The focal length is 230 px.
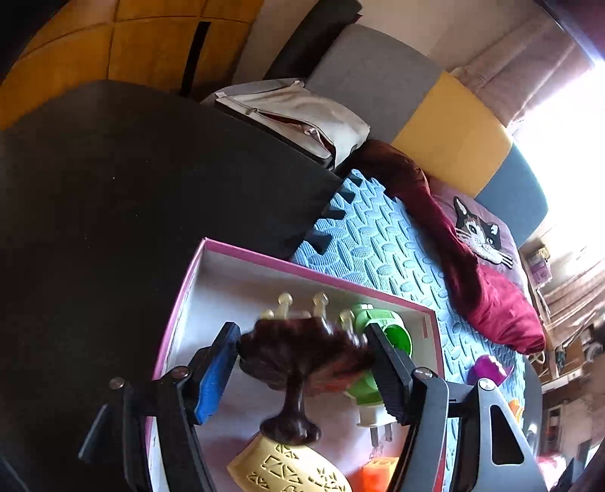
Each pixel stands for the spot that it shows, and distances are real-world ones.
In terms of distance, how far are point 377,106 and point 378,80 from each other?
103 mm

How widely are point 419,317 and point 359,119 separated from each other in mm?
571

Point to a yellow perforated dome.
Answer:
(291, 473)

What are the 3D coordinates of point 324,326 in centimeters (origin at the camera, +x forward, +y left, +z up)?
(8.6, -0.9, -2.4)

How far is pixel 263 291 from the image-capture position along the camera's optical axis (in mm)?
146

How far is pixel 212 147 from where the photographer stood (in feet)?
0.779

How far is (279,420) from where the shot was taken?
70mm

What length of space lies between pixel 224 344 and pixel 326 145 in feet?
1.231

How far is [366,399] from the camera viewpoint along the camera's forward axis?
113 mm

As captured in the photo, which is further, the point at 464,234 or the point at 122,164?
the point at 464,234

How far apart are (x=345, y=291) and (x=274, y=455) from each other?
10.8cm

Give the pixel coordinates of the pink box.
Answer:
(303, 269)

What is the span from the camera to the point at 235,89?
0.415 m

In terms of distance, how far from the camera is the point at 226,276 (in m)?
0.135

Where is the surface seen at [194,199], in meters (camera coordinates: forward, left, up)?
(0.187, 0.095, 0.058)

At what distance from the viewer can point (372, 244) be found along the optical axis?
0.232 meters

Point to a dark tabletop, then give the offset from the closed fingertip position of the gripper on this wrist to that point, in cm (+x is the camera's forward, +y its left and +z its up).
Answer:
[114, 189], offset (2.7, 17.4, 10.5)

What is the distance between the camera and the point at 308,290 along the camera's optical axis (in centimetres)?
14.9

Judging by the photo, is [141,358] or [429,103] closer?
[141,358]

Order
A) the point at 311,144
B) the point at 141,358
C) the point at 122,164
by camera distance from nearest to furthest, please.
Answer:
the point at 141,358
the point at 122,164
the point at 311,144
